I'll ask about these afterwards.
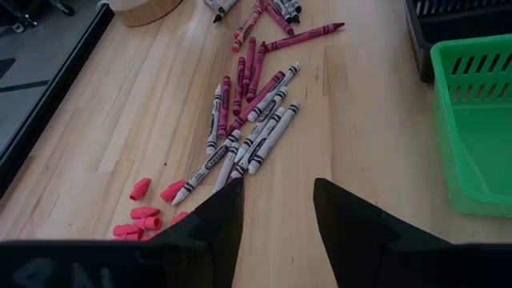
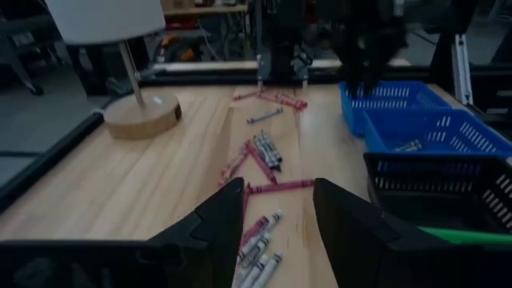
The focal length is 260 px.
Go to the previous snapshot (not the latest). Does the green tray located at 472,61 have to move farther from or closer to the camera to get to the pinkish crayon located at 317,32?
Farther.

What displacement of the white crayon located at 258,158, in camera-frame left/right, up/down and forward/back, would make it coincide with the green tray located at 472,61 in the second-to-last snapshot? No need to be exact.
15 centimetres to the right / 7 centimetres up / 5 centimetres back.

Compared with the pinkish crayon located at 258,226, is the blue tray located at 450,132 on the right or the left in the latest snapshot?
Right.

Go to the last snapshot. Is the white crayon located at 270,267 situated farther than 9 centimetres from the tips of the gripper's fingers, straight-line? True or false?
True.

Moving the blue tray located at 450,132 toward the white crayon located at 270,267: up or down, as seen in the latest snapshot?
Down.

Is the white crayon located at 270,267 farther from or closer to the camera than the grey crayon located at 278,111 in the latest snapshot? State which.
Closer.

